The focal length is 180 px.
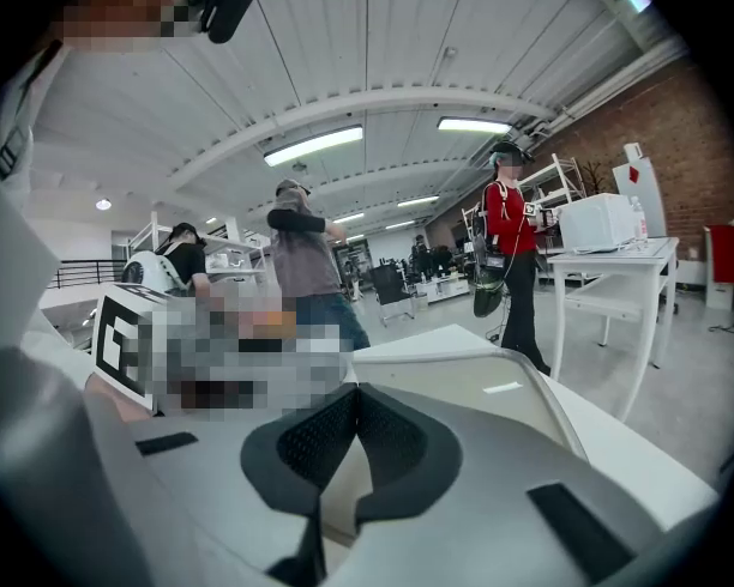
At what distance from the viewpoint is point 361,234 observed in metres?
4.891

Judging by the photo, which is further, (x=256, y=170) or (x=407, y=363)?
(x=256, y=170)

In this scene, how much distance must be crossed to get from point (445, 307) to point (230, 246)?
3.676 meters

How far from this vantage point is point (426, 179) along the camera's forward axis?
13.316ft

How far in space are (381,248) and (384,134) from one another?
3018 mm

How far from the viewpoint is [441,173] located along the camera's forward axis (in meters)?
3.822

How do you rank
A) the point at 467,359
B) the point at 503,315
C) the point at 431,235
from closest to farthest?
1. the point at 467,359
2. the point at 503,315
3. the point at 431,235

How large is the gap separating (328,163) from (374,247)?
104.57 inches

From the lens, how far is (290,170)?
8.487ft

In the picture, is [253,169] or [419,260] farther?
[419,260]

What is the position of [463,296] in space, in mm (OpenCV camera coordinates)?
(1945, 59, 3426)

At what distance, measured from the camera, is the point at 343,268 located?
4.765 metres

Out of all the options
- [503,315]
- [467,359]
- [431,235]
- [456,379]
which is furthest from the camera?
[431,235]

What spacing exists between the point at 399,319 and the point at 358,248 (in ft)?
8.298

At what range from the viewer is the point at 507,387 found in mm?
166

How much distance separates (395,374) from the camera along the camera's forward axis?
0.880ft

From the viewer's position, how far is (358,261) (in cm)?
481.5

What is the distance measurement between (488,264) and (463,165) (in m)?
3.917

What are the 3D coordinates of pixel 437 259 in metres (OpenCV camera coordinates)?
(2.043, -0.993, 5.061)

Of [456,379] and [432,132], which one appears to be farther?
[432,132]

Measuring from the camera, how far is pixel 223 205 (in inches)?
103.95

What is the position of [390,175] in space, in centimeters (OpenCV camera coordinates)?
(51.1, -250.0, 343.7)

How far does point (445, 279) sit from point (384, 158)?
8.717 ft
